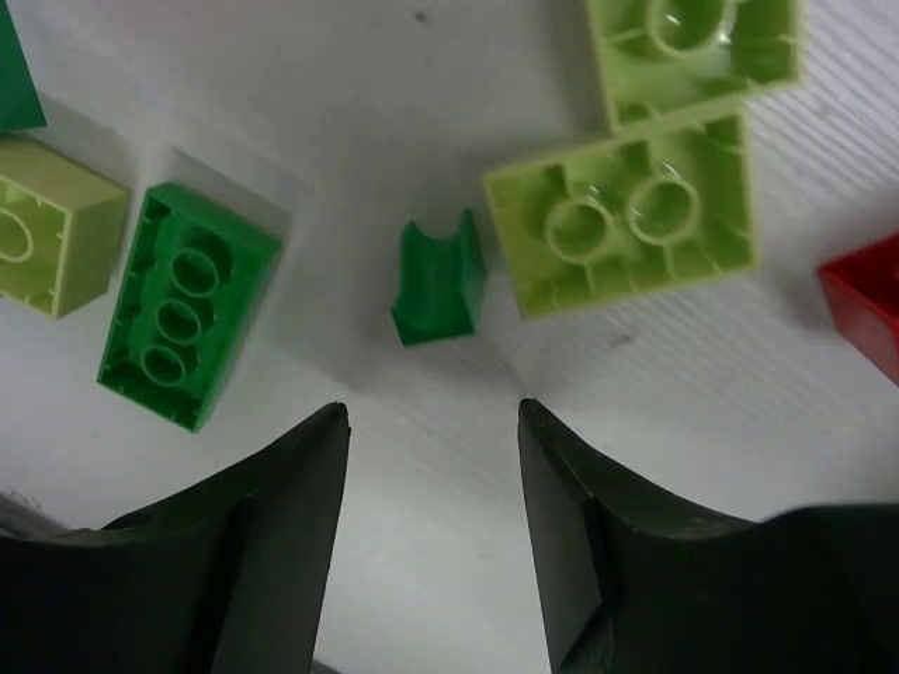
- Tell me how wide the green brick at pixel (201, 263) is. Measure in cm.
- 3.1 cm
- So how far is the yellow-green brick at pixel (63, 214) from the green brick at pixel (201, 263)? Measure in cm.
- 3.1 cm
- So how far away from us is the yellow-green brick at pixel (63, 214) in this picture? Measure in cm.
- 12.8 cm
